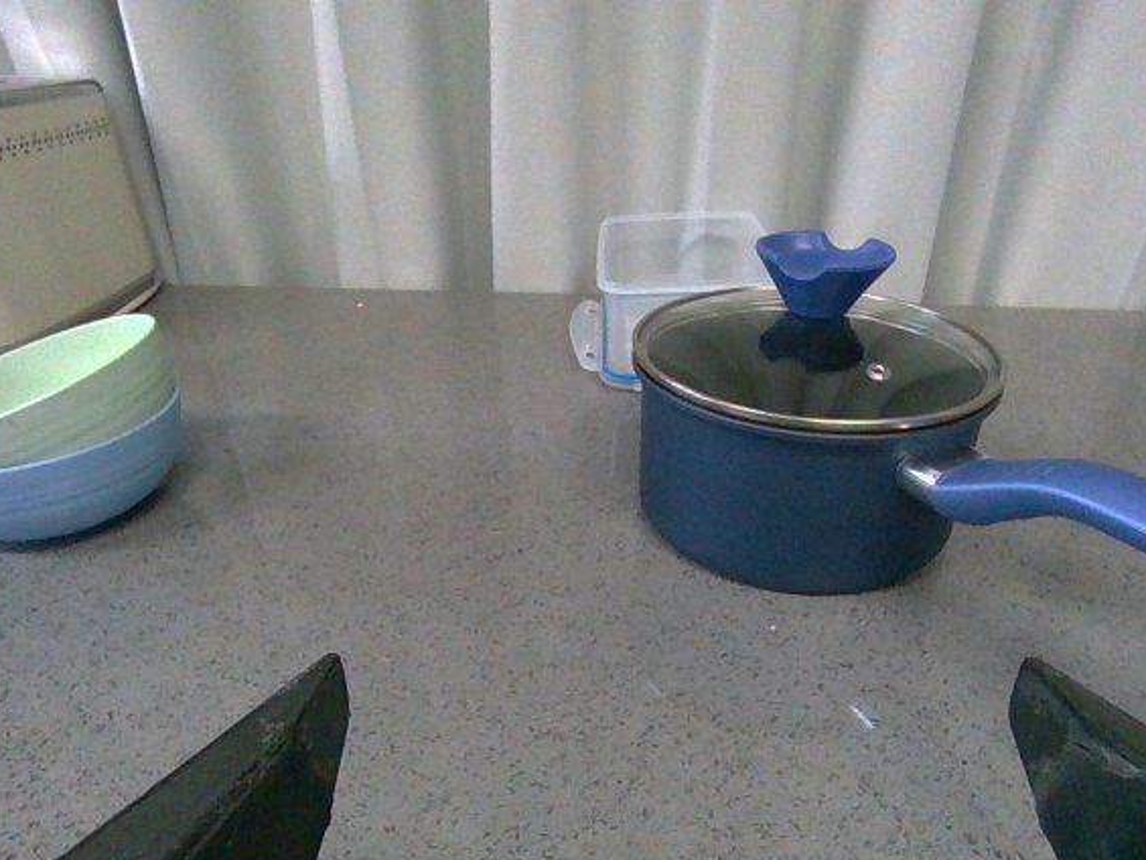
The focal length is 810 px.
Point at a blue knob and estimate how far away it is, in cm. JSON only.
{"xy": [820, 278], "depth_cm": 33.9}
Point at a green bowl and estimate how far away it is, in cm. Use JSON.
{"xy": [61, 394], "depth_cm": 34.6}
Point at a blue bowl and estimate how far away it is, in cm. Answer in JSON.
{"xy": [61, 495], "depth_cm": 36.7}
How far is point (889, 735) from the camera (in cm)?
29.3
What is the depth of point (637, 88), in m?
0.676
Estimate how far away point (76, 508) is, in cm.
37.5
